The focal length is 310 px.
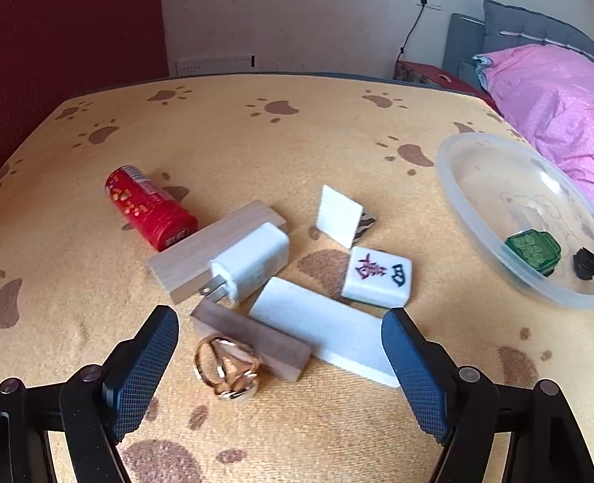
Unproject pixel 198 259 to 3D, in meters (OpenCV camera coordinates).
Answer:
(-0.058, 0.011, 0.178)

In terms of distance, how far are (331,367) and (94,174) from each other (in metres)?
0.265

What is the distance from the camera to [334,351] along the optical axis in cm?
14.7

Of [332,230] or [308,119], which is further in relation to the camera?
[308,119]

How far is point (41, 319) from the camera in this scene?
0.148 m

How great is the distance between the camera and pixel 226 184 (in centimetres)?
24.6

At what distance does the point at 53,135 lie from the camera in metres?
0.306

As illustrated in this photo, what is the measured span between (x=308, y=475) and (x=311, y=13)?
1661mm

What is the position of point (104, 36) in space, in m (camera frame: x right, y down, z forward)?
(-0.490, -0.527, 0.558)

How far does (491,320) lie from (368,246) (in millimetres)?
104

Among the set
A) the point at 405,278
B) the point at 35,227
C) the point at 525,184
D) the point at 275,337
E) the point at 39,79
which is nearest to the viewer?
the point at 275,337

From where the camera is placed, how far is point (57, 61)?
372 millimetres

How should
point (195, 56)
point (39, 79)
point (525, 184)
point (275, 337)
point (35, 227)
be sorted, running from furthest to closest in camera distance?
point (195, 56), point (39, 79), point (525, 184), point (35, 227), point (275, 337)

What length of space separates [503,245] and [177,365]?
0.211 meters

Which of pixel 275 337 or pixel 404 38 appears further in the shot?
pixel 404 38

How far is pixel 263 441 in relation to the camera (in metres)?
0.127

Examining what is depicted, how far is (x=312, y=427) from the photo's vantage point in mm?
133

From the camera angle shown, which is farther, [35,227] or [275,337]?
[35,227]

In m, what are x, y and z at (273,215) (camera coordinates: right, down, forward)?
(-0.016, -0.017, 0.207)

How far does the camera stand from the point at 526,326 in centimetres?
17.3

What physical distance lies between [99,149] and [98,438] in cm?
32.1

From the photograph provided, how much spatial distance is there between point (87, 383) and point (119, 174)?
18.9cm

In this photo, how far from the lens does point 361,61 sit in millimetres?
1434
